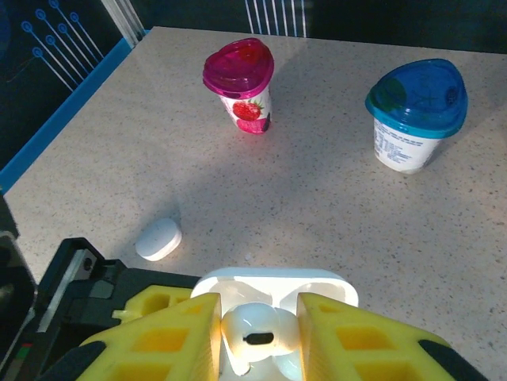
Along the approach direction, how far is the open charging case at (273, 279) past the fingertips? 1.5cm.
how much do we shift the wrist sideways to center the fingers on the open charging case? 0.5cm right.
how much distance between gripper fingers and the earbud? 1.2cm.
